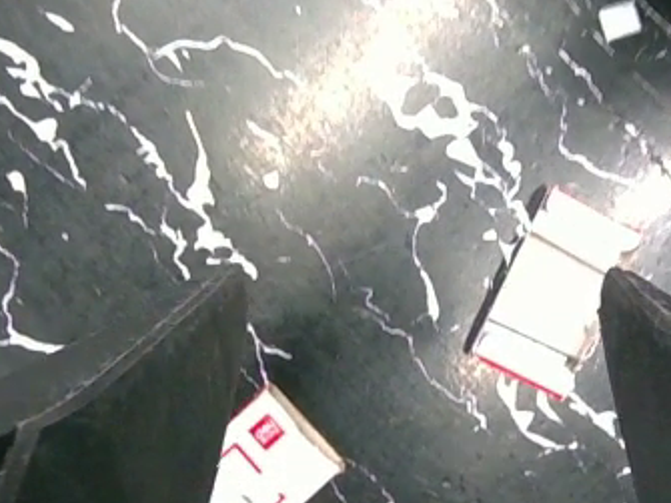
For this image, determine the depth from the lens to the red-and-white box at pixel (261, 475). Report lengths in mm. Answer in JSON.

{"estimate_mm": 285}

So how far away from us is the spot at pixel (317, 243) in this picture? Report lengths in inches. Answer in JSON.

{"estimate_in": 11.5}

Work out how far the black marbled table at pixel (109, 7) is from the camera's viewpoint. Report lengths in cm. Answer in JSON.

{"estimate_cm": 29.1}

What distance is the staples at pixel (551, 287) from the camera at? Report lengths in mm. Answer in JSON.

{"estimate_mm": 288}

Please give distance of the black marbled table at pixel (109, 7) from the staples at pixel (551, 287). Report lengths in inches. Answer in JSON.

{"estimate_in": 7.6}

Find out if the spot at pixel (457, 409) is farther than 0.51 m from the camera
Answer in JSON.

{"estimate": false}

